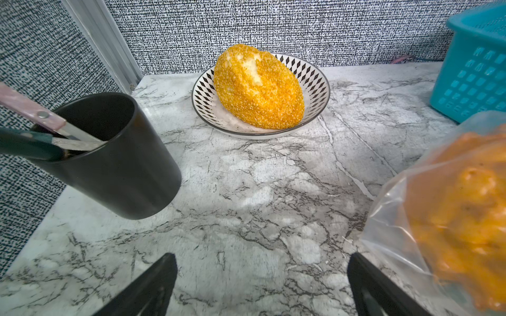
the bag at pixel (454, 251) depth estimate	107 mm
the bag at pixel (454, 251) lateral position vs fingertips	119 mm right
